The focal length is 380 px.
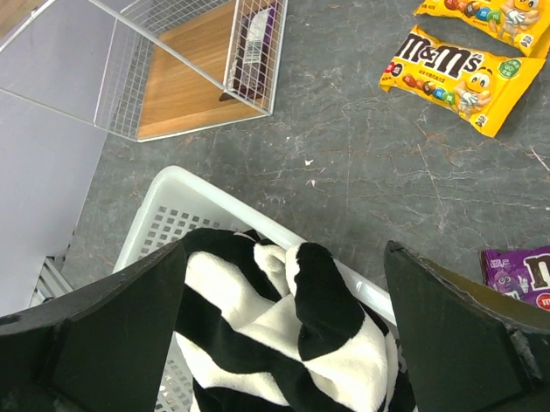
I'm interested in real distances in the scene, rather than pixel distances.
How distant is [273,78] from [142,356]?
42.1 centimetres

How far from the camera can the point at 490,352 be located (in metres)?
0.070

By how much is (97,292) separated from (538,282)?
0.893 ft

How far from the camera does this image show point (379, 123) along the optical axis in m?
0.371

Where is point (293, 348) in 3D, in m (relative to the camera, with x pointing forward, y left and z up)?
(0.283, -0.014, -0.107)

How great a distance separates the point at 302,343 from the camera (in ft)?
0.868

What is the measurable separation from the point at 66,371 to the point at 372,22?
42.5 cm

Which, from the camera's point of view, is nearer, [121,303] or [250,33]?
[121,303]

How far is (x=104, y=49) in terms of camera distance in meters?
0.772

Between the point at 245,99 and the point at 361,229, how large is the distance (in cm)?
19.9

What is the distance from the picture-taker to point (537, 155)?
28.0cm

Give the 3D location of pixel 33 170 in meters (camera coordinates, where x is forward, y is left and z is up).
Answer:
(0.749, 0.470, 0.069)

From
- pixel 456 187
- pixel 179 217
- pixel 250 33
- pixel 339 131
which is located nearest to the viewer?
pixel 456 187

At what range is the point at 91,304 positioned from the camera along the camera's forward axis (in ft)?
0.277

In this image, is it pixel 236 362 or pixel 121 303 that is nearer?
pixel 121 303

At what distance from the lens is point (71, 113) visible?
0.764 meters

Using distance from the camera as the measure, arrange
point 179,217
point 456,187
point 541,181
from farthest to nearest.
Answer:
point 179,217
point 456,187
point 541,181

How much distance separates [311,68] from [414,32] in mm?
130

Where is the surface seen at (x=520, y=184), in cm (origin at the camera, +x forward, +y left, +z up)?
(28.3, -19.0, 1.7)

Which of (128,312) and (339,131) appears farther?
(339,131)

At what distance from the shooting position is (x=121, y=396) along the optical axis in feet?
0.302

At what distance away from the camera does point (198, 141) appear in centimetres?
55.5

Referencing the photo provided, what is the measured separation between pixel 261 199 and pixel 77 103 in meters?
0.531
